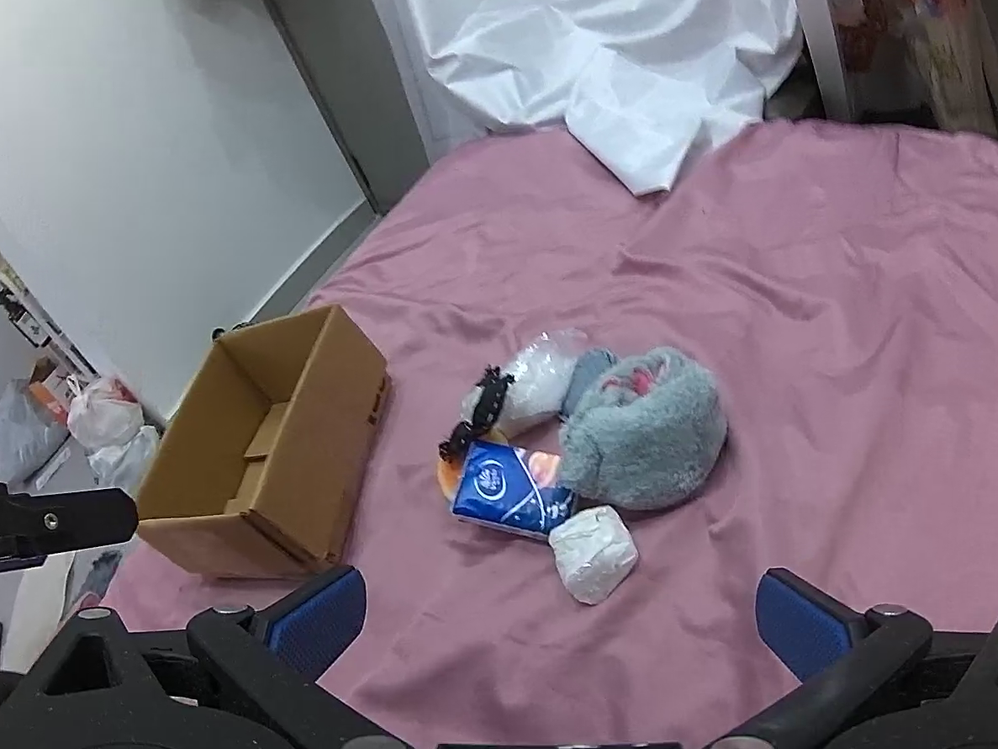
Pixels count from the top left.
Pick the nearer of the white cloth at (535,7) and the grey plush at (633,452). The grey plush
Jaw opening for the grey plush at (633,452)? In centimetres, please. About 8.4 cm
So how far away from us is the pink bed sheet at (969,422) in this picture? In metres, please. About 0.326 m
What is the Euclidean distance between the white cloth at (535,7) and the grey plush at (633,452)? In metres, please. About 0.782 m
